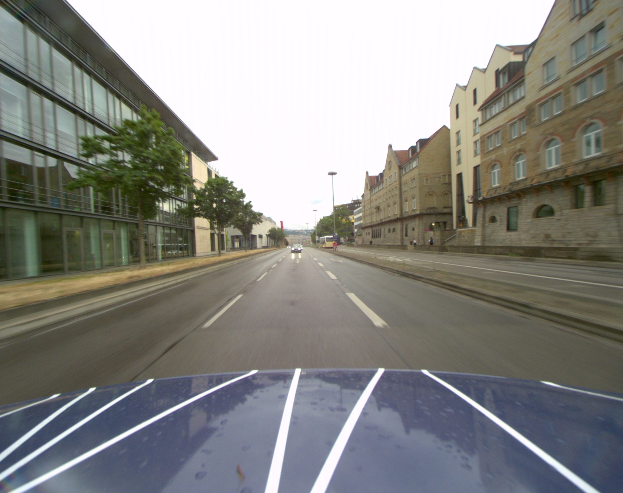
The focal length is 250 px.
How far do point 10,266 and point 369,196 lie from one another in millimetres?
71013

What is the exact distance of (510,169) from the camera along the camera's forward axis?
25.2m

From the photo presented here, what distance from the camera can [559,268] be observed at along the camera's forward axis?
14334mm

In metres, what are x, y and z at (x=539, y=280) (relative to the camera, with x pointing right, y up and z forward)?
(9.12, -1.36, 10.42)

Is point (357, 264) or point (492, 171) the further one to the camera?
point (492, 171)

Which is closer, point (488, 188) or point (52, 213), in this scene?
point (52, 213)

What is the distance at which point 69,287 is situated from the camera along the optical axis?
8.08 meters

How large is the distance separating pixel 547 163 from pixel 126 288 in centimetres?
2973

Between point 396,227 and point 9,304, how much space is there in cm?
5282

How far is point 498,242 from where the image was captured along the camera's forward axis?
2650 cm

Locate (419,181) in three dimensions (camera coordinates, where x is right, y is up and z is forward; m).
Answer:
(18.30, 11.15, 43.26)

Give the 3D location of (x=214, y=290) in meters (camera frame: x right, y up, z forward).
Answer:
(-3.72, -1.65, 9.11)

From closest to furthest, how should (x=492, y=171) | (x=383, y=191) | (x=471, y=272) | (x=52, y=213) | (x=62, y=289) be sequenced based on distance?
(x=62, y=289) → (x=471, y=272) → (x=52, y=213) → (x=492, y=171) → (x=383, y=191)

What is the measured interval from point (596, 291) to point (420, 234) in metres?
36.3

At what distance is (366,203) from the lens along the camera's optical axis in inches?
3029

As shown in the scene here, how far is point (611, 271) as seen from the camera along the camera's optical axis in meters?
12.6

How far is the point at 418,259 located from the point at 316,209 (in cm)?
5779

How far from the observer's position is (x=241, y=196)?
1158 inches

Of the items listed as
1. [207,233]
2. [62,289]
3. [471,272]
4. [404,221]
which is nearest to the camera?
[62,289]

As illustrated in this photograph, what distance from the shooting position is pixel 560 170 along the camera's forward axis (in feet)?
65.6

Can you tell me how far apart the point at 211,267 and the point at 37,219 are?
10165mm

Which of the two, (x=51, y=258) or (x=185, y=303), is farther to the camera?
(x=51, y=258)

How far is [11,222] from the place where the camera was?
13.2 m
